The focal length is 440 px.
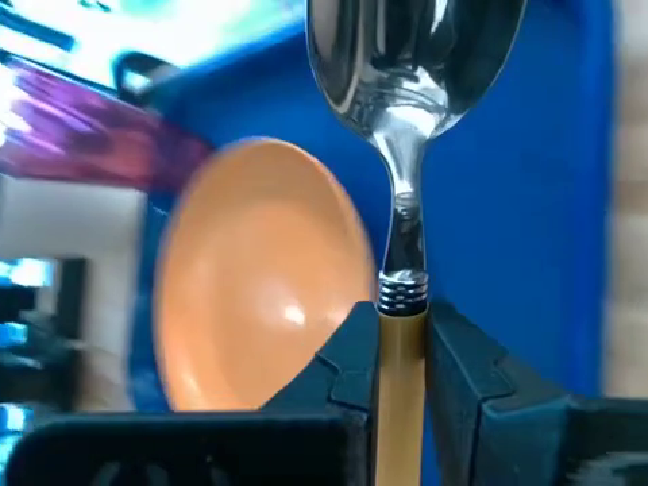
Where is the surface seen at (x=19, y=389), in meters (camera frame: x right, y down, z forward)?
(-0.394, 0.190, 0.589)

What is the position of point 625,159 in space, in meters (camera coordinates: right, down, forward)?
(0.148, -0.041, 0.204)

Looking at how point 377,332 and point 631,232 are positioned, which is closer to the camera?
point 377,332

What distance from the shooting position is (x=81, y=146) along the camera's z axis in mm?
364

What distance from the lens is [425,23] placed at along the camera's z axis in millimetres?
89

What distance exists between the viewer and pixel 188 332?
16.09 inches

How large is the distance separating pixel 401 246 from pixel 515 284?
16.9 centimetres

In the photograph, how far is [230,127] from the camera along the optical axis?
0.436m

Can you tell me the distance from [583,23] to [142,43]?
0.581m

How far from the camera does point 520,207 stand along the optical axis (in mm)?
238

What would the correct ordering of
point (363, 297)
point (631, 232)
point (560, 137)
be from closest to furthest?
1. point (631, 232)
2. point (560, 137)
3. point (363, 297)

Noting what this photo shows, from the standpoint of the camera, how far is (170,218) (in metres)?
0.481

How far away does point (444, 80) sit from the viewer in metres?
0.093

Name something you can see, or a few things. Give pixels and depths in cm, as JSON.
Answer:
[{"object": "spoon", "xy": [408, 81], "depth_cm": 9.3}]

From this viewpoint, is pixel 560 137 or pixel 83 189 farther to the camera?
pixel 83 189

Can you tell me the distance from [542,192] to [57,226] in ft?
1.546

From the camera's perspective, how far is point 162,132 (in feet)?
1.345

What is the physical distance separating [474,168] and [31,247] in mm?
457
